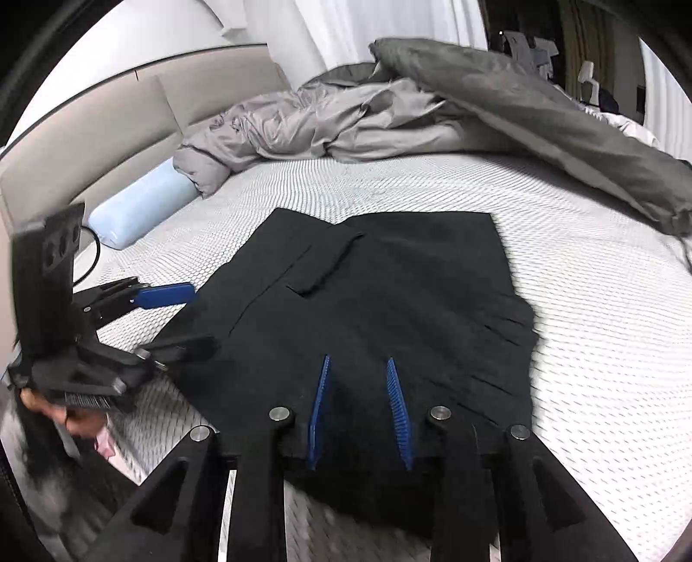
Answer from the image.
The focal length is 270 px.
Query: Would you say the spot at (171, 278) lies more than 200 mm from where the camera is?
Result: yes
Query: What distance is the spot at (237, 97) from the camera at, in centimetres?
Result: 112.5 cm
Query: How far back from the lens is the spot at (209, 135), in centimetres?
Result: 68.6 cm
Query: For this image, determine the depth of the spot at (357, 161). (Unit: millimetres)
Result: 580 mm
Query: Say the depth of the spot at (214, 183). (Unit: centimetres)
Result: 70.8 cm
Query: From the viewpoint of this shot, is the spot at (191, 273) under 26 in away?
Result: yes
